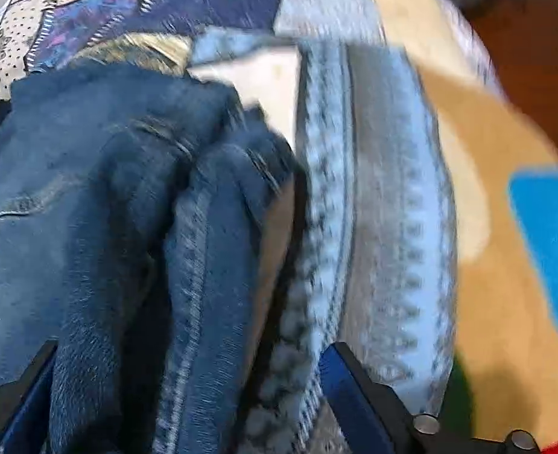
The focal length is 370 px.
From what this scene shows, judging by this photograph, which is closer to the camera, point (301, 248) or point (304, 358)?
point (304, 358)

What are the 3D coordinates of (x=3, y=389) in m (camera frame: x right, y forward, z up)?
(-0.066, 0.066, -0.040)

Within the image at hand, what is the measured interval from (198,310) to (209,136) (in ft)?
0.280

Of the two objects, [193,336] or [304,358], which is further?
[304,358]

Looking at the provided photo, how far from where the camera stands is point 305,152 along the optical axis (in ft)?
0.637

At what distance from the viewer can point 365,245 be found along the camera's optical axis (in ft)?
0.553

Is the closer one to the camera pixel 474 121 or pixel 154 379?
pixel 154 379

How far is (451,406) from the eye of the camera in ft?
0.431

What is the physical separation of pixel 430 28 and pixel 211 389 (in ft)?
1.525

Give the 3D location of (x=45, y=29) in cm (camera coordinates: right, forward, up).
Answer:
(-36.1, 46.5, 34.1)

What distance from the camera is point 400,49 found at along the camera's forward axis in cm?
27.2

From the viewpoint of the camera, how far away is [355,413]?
0.282 feet

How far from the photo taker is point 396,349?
144 millimetres

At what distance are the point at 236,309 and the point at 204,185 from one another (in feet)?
0.179

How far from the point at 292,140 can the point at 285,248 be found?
64 mm

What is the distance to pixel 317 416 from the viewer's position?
13.1cm

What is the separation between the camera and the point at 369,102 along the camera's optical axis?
206mm

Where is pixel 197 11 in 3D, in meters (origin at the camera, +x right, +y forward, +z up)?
(-0.094, 0.440, 0.297)

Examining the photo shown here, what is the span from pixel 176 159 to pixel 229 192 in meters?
0.028

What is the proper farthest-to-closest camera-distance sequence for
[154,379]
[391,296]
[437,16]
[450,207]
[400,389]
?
1. [437,16]
2. [450,207]
3. [391,296]
4. [400,389]
5. [154,379]

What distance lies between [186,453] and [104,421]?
2.9cm

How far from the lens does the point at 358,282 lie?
0.161 metres

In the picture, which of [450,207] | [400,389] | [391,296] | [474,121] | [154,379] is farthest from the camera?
[474,121]
